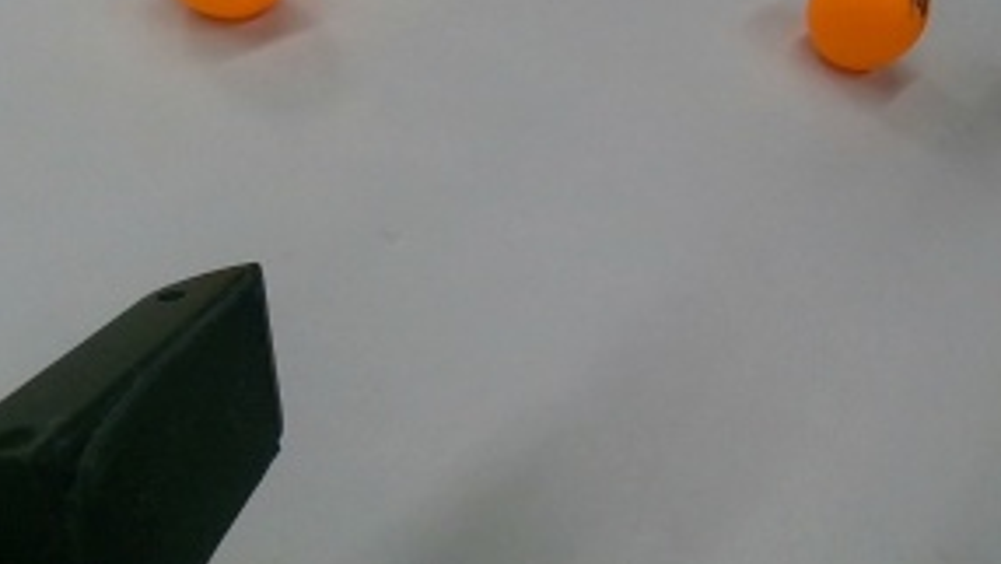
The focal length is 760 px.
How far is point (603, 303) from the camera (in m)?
0.19
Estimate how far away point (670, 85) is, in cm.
25.0
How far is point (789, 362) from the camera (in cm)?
19.1
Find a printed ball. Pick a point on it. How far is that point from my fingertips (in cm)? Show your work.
Where the fingertips would meet: pixel (634, 293), depth ≈ 11.2 cm
Printed ball: pixel (869, 8), depth ≈ 24.6 cm
Forward = object depth − fingertip depth = 24.6 − 11.2 = 13.4 cm
Right of the fingertips ≈ 8.9 cm
Down from the fingertips ≈ -9.0 cm
Distance = √(forward² + right² + down²) = √(13.4² + 8.9² + (-9.0)²) = 18.4 cm
